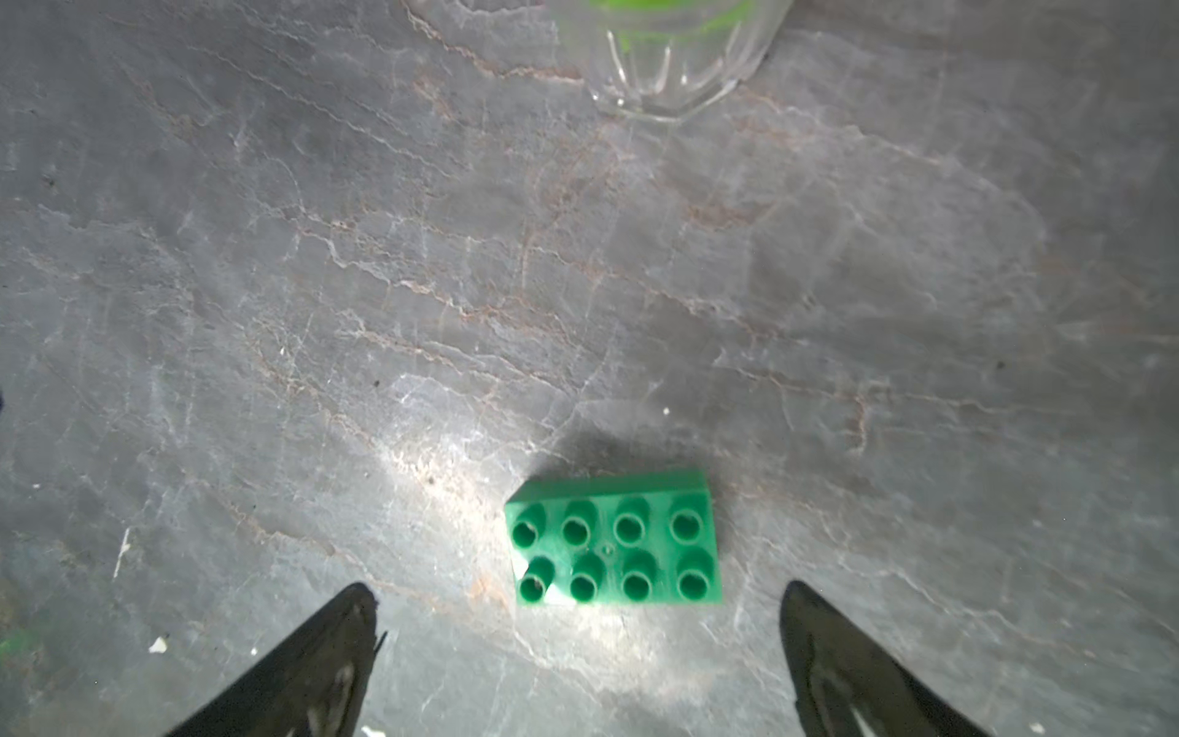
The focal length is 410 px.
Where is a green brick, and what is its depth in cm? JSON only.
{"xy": [611, 538], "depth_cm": 12.5}
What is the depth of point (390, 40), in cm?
14.8
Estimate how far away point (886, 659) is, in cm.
7.0
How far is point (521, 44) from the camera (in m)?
0.139
